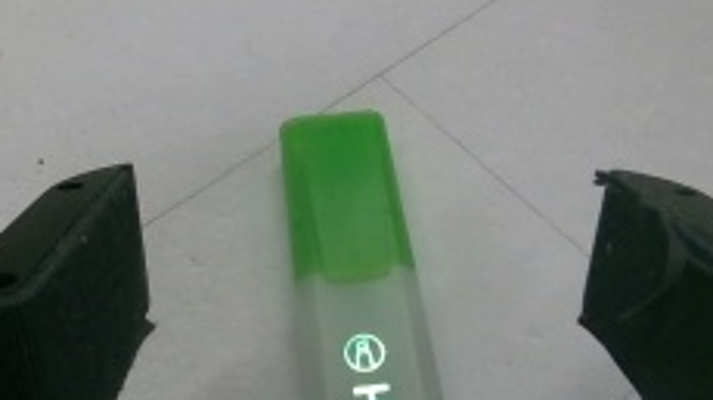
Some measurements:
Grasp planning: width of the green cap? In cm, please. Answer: 2.3
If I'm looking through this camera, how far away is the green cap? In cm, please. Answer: 14.1
